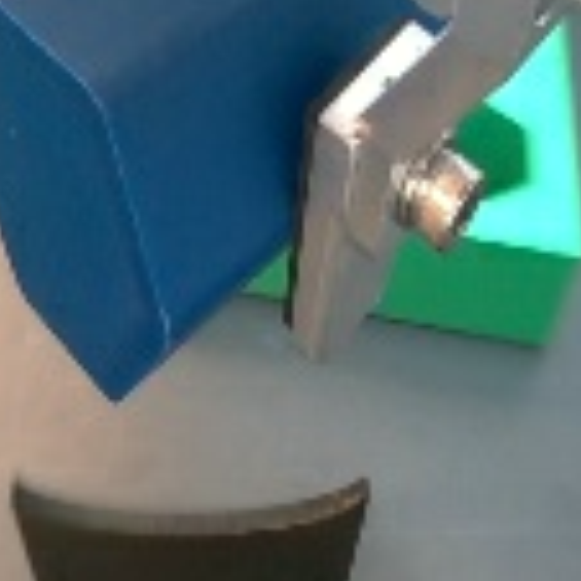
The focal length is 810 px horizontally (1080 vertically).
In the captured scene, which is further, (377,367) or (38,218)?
(377,367)

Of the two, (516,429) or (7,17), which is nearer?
(7,17)

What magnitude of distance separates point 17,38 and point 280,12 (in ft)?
0.127

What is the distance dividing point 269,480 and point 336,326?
0.224 m

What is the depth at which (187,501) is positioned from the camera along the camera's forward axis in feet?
1.128

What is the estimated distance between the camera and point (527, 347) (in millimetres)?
401

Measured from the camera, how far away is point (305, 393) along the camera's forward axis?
1.235 ft

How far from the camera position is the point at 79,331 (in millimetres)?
136

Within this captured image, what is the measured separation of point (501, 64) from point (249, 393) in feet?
0.899

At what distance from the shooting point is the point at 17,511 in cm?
25.9

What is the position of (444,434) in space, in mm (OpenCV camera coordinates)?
(68, 49, 373)

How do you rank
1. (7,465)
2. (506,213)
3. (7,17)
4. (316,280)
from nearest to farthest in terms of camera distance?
(7,17), (316,280), (7,465), (506,213)

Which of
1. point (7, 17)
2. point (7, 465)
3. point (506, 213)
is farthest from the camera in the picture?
point (506, 213)

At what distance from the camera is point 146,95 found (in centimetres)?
10.9

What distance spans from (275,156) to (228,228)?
1.2 cm

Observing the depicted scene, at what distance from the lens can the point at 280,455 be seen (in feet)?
1.179

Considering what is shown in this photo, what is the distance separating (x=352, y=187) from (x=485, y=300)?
0.921 feet

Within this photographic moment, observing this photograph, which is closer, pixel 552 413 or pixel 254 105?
pixel 254 105

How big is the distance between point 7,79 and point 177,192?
2.9 cm

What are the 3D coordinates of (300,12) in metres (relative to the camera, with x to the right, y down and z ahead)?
(0.001, -0.032, 0.125)

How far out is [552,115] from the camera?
407 mm

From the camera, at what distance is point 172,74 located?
111 millimetres

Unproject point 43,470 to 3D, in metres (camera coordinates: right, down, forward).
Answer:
(-0.109, 0.060, 0.343)
